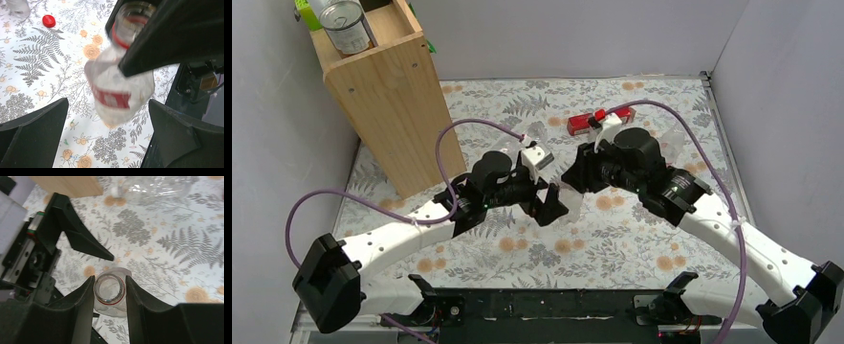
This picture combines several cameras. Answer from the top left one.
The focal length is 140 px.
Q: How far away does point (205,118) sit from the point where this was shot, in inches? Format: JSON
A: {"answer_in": 15.3}
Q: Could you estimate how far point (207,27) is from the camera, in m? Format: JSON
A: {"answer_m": 0.068}
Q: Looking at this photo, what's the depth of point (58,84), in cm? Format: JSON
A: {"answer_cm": 30.2}
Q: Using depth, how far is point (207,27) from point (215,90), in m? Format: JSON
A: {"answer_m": 0.463}
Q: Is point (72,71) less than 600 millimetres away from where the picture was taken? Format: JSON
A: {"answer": true}
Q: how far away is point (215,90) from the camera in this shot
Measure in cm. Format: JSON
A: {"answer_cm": 42.8}
